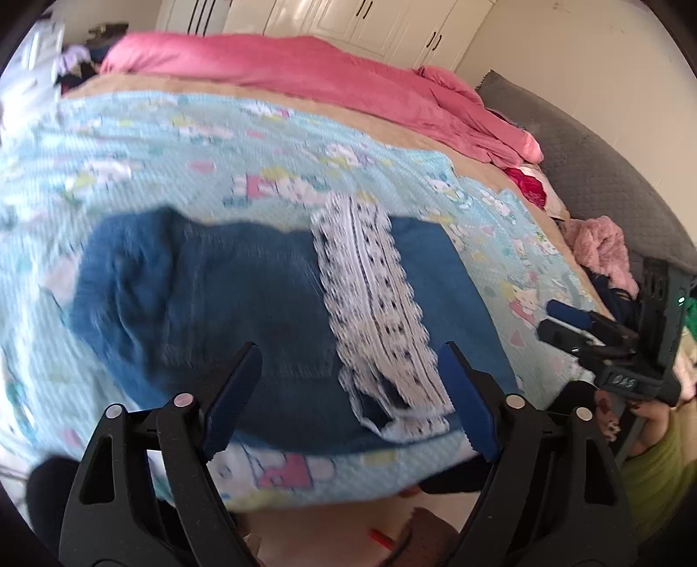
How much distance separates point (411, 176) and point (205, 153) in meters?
0.348

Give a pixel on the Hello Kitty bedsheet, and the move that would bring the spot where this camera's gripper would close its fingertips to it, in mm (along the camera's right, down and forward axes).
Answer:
[218, 144], offset (-175, -216, 170)

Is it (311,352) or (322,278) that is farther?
(322,278)

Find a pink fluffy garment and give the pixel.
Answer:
(601, 249)

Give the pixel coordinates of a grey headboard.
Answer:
(610, 175)

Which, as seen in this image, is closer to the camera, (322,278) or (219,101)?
(322,278)

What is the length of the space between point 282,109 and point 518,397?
0.573 metres

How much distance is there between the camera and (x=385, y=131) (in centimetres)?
62.2

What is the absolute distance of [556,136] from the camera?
3.614 feet

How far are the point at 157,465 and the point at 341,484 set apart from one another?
4.68 inches

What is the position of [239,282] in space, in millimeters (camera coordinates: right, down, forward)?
(-70, 3, 164)

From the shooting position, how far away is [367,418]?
0.479 ft

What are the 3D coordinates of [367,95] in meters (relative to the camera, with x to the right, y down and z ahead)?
(0.057, -0.541, 0.661)

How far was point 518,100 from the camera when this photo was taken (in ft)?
4.340

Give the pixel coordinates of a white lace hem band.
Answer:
(375,301)

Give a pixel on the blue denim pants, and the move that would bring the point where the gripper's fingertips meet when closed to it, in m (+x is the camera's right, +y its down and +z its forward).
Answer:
(244, 305), offset (-0.062, -0.018, 0.023)

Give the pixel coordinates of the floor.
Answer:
(349, 524)

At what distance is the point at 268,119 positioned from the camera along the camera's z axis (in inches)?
16.10

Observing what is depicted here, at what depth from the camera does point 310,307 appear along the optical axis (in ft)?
0.602

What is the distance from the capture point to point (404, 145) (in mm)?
597

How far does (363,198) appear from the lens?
345 millimetres

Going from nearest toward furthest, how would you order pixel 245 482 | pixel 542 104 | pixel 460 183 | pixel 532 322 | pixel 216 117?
pixel 245 482 < pixel 532 322 < pixel 216 117 < pixel 460 183 < pixel 542 104

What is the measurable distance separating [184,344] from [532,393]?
0.343m
